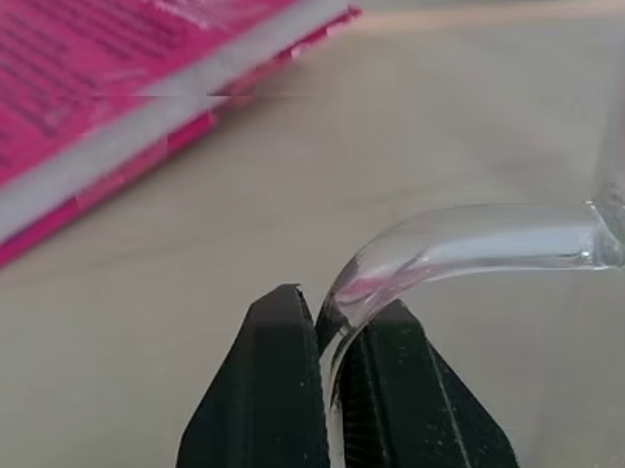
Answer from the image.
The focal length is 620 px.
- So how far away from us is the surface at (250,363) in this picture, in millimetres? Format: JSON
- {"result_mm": 69}
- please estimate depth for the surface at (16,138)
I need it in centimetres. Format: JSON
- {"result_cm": 20.3}
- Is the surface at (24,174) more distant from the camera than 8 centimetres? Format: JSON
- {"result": true}
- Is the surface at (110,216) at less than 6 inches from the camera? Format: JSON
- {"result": false}
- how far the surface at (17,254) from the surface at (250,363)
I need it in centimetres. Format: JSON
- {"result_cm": 16.5}
